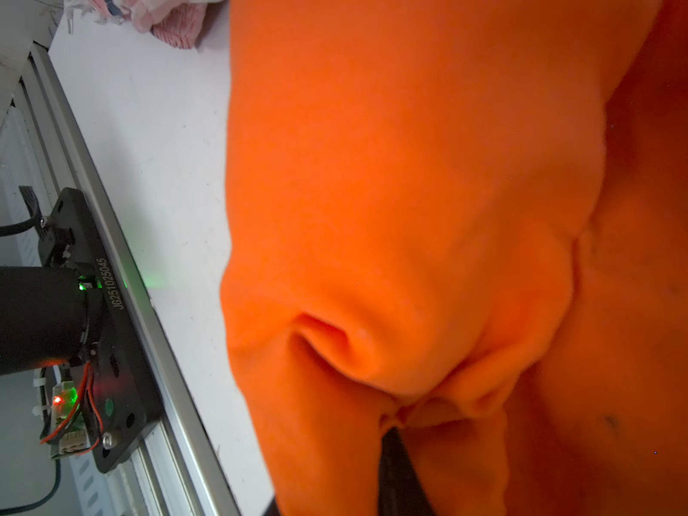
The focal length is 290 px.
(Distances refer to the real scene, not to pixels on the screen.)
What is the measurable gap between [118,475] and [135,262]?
0.133m

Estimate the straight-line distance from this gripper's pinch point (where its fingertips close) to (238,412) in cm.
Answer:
8.7

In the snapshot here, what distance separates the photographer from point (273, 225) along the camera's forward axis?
0.062m

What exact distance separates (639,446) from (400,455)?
0.068 m

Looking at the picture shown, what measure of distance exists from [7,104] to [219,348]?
44.1 cm

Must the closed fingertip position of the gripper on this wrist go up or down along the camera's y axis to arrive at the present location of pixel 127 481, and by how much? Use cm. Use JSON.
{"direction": "down", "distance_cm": 8.5}

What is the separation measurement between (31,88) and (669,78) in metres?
0.513

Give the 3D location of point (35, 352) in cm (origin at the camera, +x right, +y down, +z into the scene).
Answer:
(-19.8, 5.6, 18.2)

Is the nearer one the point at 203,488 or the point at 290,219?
the point at 290,219

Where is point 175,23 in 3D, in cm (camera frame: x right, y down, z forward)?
(-10.4, -13.5, 17.6)

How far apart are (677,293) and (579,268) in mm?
21

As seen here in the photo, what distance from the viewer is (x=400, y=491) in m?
0.061

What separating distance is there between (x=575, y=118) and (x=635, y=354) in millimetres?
62

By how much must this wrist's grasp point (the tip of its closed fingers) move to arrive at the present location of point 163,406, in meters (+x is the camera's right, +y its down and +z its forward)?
(-0.111, 0.035, 0.081)

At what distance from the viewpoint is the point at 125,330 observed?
19.2 cm

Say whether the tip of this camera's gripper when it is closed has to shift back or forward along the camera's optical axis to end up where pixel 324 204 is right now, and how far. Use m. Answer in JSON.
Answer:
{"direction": "back", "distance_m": 0.038}

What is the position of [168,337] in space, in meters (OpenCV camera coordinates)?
(-0.114, 0.048, 0.186)

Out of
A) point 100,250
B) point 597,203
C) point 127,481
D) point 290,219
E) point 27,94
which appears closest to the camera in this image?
point 290,219

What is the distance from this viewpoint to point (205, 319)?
0.172 m

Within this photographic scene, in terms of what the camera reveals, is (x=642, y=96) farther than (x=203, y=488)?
No

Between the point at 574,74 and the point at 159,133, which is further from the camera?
the point at 159,133

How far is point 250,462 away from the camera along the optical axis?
0.152 metres

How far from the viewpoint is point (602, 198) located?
0.268ft

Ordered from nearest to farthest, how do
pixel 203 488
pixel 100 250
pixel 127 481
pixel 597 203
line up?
pixel 597 203 < pixel 203 488 < pixel 127 481 < pixel 100 250

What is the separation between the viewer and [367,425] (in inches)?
2.65

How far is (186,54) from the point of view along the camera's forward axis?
18.9cm

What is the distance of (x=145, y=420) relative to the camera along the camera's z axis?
0.171 meters
